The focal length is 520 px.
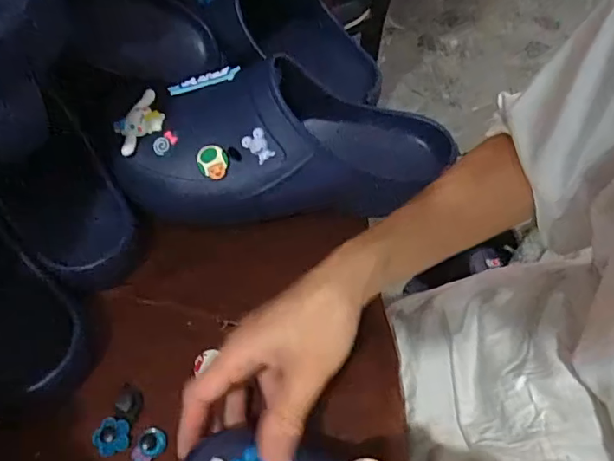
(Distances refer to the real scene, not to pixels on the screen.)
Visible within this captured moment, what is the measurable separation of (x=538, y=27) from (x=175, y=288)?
1.607 m

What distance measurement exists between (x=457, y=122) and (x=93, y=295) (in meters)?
1.237

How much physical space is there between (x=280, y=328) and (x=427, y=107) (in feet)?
4.112

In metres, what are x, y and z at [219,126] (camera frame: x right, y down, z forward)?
(-0.071, -0.085, 0.423)

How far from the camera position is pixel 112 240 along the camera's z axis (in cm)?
42.1

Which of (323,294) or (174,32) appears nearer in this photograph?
(323,294)

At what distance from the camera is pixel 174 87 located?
45.3cm

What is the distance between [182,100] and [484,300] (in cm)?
32.8

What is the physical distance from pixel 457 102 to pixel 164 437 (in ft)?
4.264

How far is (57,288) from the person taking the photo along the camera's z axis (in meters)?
0.400

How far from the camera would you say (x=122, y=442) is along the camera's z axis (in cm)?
36.2

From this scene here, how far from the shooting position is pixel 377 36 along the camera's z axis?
101.1 cm

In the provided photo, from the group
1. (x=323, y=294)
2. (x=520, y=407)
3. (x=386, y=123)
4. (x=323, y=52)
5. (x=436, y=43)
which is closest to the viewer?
(x=323, y=294)

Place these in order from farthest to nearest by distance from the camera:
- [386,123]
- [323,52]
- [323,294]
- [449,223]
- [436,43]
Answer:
[436,43]
[323,52]
[386,123]
[449,223]
[323,294]

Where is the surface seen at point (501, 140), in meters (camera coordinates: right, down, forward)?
(0.149, -0.068, 0.403)

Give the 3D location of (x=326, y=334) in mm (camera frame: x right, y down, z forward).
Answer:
(11, 61, 304)

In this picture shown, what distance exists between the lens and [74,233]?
1.334 feet

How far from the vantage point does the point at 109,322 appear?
1.328 ft

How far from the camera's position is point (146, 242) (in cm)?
43.4

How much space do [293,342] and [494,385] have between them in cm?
21.4

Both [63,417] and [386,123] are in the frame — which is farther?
[386,123]

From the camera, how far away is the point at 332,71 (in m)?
0.571

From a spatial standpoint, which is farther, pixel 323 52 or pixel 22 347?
pixel 323 52
